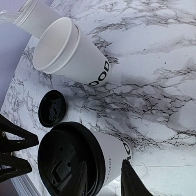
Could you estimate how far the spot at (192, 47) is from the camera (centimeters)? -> about 18.6 centimeters
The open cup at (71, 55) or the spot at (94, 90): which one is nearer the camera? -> the open cup at (71, 55)
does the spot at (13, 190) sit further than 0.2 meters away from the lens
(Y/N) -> Y
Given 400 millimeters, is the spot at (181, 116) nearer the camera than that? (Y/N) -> Y
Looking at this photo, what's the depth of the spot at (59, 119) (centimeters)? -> about 29.3 centimeters
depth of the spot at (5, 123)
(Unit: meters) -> about 0.141 meters
